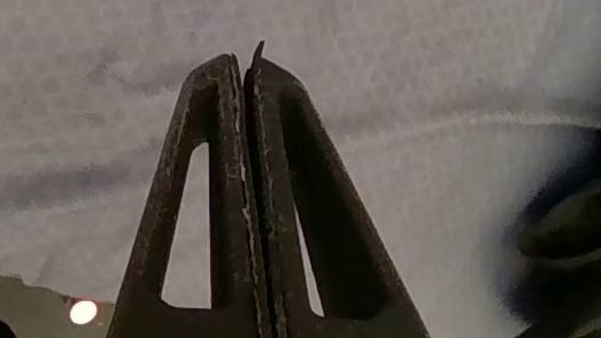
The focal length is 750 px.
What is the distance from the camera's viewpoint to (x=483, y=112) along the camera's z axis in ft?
1.118

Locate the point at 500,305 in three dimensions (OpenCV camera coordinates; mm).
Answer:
(101, 71, 424)

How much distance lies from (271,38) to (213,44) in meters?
0.022

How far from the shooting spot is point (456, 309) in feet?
1.356

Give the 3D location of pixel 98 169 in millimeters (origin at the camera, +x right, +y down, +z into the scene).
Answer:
(-77, 1, 271)

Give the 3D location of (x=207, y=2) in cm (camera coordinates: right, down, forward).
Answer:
(-3.4, -5.9, 26.0)

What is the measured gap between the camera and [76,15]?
0.239 m

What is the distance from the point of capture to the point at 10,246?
11.05 inches

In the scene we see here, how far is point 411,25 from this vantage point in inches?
11.73

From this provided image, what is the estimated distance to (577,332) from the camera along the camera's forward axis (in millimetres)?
401

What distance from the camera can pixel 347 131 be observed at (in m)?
0.309

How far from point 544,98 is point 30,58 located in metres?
0.229

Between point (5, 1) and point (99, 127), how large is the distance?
58 millimetres

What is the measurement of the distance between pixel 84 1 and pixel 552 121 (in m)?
0.224

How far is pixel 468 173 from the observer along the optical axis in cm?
35.8

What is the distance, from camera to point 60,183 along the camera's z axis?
0.882 feet

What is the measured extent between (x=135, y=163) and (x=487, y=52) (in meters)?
0.155

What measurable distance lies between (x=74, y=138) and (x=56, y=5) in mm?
51
